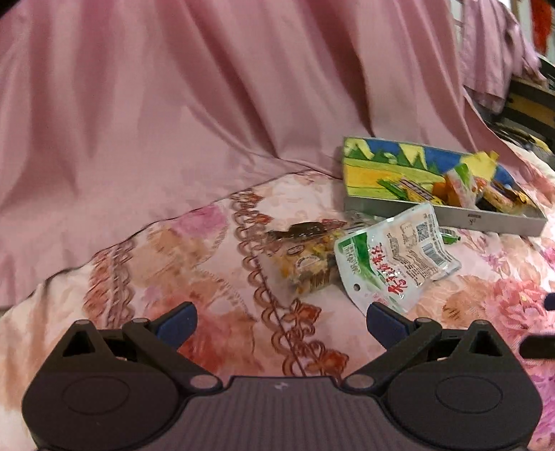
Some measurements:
Query: How far into the scene is the grey shallow box at (496,221), counting from the camera? [m]
Result: 0.284 meters.
Query: Pick the farther one: the small green wrapper at (449,237) or the pink satin drape at (209,81).
Result: The pink satin drape.
Query: Distance of the spot at pixel (223,138) from the lens? [m]
Result: 0.468 meters.
